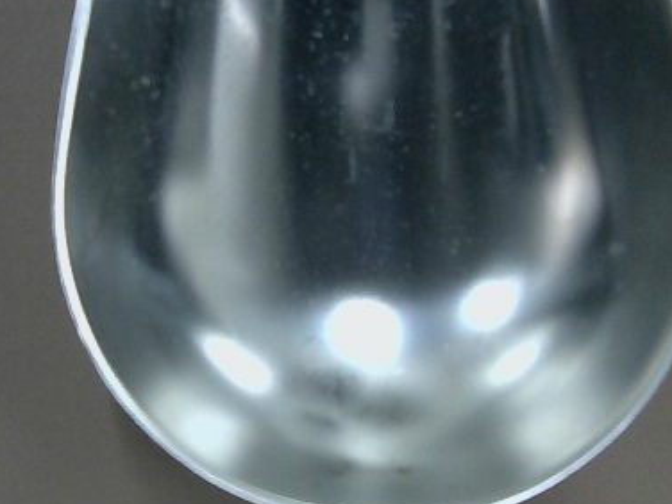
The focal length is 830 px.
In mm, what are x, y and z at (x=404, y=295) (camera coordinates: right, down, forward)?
(12, 8, 147)

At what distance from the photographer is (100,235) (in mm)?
139

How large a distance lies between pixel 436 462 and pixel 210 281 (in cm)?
4.9

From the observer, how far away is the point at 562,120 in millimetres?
147

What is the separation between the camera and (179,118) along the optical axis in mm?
143

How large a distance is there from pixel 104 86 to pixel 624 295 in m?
0.096

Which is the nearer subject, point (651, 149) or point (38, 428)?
point (651, 149)

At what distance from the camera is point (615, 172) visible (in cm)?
14.8

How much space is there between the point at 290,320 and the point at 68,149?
0.048 metres

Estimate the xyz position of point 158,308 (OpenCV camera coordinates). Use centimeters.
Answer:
(-3.1, 1.0, 14.1)

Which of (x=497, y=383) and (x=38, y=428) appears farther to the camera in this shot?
(x=38, y=428)

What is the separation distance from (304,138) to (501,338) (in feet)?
0.163

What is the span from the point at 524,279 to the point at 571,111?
31 millimetres

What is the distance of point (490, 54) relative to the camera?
5.67 inches

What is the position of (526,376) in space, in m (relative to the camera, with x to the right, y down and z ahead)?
(0.033, 0.022, 0.145)

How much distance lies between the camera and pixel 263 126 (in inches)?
5.68

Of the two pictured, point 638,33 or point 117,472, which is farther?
point 117,472

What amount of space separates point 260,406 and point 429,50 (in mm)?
68

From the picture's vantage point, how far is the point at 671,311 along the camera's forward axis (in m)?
0.144

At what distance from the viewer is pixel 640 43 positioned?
0.150 m

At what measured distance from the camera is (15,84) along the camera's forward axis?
16.0 centimetres
